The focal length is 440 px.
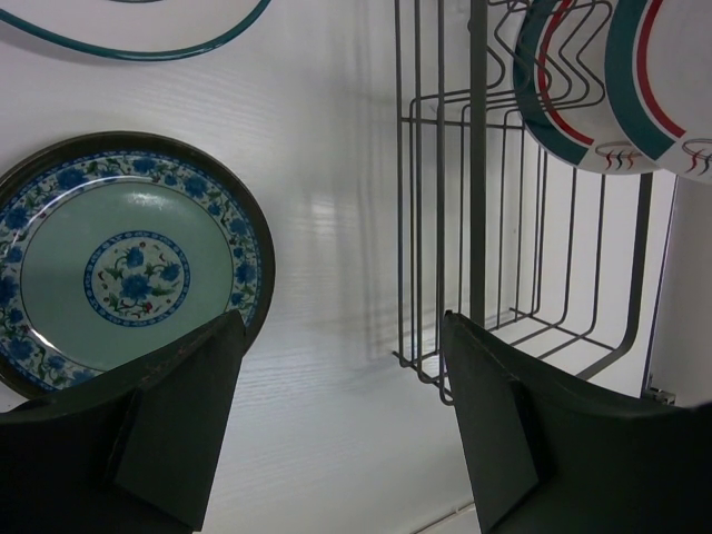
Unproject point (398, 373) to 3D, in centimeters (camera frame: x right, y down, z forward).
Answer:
(3.4, 9.2, 38.1)

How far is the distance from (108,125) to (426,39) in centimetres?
24.6

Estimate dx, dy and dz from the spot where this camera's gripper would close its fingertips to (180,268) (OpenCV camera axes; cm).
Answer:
(-9.7, -1.8, 10.3)

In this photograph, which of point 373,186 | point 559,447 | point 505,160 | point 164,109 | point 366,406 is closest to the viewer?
point 559,447

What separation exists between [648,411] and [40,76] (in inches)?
10.34

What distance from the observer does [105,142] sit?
212 mm

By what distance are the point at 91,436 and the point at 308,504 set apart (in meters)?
0.32

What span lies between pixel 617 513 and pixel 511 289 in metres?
0.43

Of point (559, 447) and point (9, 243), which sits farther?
point (9, 243)

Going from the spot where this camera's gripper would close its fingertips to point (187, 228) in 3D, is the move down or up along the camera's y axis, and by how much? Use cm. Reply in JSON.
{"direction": "up", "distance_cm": 4.1}

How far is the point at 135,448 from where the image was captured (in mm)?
80

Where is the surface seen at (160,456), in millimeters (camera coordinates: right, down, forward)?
(-42, 39, 90)

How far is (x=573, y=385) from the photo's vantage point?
83 millimetres

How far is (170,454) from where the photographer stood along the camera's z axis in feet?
0.31

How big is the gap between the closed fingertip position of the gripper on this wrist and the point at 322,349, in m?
0.18

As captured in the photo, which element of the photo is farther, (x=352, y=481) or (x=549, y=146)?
(x=549, y=146)

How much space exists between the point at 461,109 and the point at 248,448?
32.1 centimetres

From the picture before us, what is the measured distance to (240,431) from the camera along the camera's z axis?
11.58 inches

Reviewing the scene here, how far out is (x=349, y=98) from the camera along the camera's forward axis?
311 mm

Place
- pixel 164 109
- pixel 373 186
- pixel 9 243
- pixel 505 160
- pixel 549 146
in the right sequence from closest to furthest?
pixel 9 243 < pixel 164 109 < pixel 373 186 < pixel 549 146 < pixel 505 160

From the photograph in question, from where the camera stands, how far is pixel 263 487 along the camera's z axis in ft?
1.02

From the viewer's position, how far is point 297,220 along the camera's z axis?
0.30 metres

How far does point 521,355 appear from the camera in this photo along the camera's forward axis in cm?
10.2

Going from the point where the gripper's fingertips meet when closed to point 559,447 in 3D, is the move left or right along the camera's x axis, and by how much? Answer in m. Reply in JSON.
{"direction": "right", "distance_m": 0.037}

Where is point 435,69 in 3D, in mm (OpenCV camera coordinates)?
(62, -163, 357)

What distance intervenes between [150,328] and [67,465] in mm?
200

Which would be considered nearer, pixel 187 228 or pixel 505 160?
pixel 187 228
